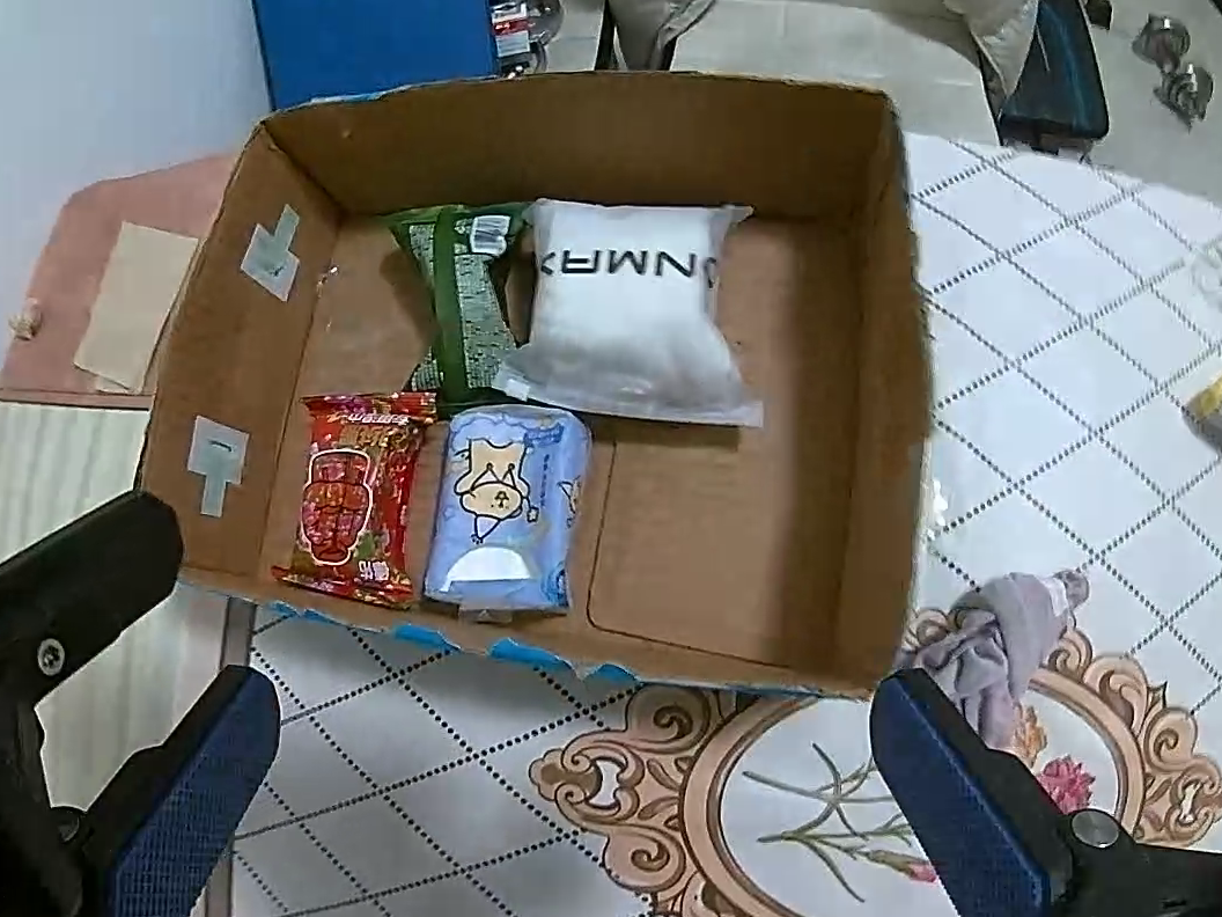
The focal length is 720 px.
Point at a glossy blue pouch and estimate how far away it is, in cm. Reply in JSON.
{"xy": [516, 463], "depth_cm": 33.5}
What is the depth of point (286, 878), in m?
0.343
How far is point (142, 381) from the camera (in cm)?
44.2
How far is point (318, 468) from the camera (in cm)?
34.6
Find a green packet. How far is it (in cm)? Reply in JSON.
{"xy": [458, 249], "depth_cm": 34.0}
